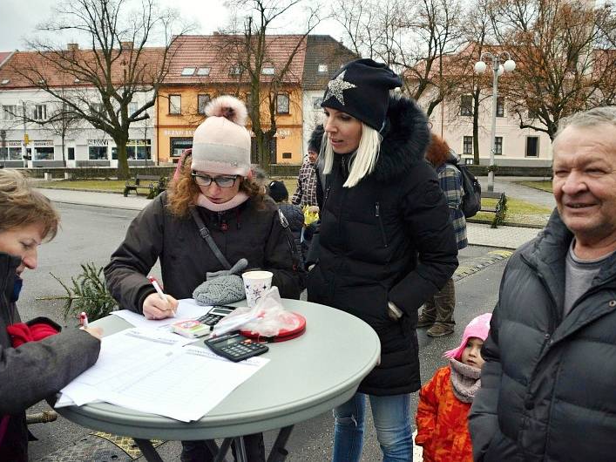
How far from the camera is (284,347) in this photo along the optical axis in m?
1.86

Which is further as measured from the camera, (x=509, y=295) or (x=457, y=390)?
(x=457, y=390)

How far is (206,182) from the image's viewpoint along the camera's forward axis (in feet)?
8.03

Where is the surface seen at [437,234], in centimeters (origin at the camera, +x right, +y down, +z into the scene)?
(57, 2, 228)

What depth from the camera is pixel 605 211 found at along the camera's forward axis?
4.79ft

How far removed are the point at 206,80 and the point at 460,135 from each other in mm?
20957

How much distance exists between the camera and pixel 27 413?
3602 millimetres

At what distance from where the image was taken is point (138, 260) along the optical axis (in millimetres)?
2469

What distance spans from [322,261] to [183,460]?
1226 millimetres

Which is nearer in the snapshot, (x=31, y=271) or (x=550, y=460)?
(x=550, y=460)

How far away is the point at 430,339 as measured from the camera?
5195 mm

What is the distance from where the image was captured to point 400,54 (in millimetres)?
29102

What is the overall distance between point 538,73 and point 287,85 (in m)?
14.4

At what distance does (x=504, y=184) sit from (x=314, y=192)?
2558 cm

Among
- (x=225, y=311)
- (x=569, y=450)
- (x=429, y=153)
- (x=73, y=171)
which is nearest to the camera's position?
(x=569, y=450)

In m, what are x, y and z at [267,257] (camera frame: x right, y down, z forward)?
(-0.20, 0.13, 2.59)

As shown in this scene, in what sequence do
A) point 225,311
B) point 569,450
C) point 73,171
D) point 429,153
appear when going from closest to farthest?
point 569,450 → point 225,311 → point 429,153 → point 73,171

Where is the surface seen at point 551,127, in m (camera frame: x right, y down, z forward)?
(13.40, -5.67, 28.50)

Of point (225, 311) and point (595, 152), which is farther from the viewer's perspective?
point (225, 311)

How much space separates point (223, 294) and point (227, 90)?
99.8 ft

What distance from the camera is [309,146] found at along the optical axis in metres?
2.98

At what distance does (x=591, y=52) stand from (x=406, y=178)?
109ft

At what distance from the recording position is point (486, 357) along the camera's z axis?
5.93 ft
